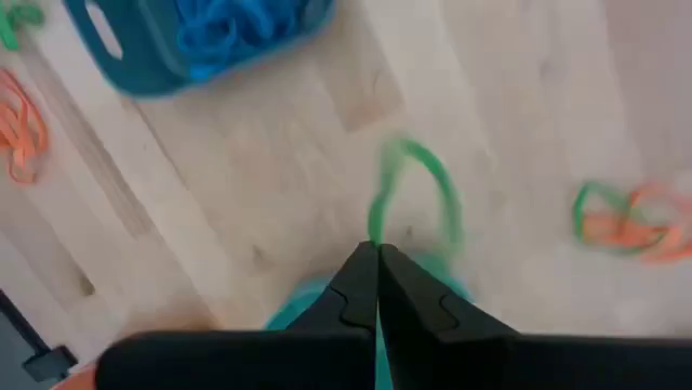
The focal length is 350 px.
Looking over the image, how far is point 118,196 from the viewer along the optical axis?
300 millimetres

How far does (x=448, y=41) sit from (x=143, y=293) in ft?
1.114

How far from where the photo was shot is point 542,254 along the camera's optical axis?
284 millimetres

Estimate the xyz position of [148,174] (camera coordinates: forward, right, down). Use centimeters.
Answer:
(29.1, -16.5, -1.8)

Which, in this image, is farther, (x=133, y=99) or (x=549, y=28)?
(x=133, y=99)

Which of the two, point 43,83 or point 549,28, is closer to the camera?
point 549,28

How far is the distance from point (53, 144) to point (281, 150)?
0.638 feet

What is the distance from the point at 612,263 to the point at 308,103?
0.901 feet

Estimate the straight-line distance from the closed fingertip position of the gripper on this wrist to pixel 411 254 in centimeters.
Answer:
19.2

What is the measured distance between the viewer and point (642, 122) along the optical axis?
0.814 ft

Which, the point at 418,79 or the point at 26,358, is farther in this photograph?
the point at 26,358

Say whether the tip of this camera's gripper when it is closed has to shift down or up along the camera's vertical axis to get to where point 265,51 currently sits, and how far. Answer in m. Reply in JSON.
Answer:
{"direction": "up", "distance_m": 0.111}

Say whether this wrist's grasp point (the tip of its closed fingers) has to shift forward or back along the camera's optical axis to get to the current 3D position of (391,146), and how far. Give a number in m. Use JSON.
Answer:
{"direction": "forward", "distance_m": 0.159}

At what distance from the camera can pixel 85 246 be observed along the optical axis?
31.8cm

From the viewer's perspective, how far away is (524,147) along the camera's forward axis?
26.0 centimetres

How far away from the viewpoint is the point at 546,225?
0.909ft

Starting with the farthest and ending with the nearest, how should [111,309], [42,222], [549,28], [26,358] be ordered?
[26,358], [111,309], [42,222], [549,28]

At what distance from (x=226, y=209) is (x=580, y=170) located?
281 millimetres

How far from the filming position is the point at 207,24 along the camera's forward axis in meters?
0.219

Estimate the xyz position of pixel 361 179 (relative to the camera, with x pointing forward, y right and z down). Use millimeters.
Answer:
(278, 12, -14)

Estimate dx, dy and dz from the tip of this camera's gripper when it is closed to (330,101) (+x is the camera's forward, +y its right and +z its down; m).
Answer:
(0.153, -0.022, -0.090)

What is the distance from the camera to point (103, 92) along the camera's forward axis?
0.273m

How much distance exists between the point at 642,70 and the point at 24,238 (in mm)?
522

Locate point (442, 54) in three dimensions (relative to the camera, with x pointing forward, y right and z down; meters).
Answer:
(0.246, 0.068, -0.100)

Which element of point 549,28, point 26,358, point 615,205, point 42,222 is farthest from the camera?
point 26,358

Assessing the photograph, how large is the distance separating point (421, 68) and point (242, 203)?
0.575 ft

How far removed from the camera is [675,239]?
27.1 cm
